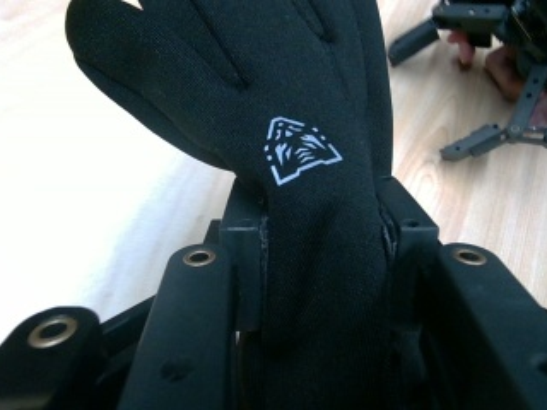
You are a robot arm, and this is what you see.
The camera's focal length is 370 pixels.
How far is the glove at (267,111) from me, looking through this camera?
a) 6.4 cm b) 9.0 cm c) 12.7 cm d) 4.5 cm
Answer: b) 9.0 cm
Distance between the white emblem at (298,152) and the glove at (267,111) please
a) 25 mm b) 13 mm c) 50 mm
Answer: b) 13 mm
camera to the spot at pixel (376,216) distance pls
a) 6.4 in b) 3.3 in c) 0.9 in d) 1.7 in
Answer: b) 3.3 in
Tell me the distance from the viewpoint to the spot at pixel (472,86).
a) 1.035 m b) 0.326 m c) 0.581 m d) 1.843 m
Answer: b) 0.326 m
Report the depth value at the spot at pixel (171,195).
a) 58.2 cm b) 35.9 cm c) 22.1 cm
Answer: c) 22.1 cm
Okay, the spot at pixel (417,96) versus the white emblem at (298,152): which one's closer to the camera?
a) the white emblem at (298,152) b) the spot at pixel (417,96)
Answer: a) the white emblem at (298,152)
